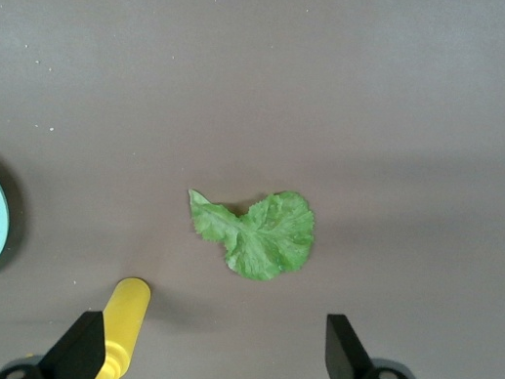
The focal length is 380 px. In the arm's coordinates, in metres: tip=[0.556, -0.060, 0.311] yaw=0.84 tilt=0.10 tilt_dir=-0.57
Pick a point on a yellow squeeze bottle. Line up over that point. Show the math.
Yellow squeeze bottle: at (125, 311)
Where the gripper would land: (228, 178)
Error right in the picture ≈ -0.120 m
Error up in the picture ≈ -0.139 m
Picture right, in the arm's axes = (cos(yaw), sin(yaw)) = (cos(0.84), sin(0.84)) = (0.667, 0.745)
Picture up, in the arm's axes = (-sin(yaw), cos(yaw)) = (-0.745, 0.667)
Move = error right × picture right + error up × picture up = -0.120 × (0.667, 0.745) + (-0.139) × (-0.745, 0.667) = (0.024, -0.182) m
Target = tip + move = (0.556, -0.060) + (0.024, -0.182) = (0.580, -0.242) m
Distance to move = √(0.024² + (-0.182)²) = 0.184 m
Lined up already (within 0.02 m)? 0.184 ≥ 0.02, so no
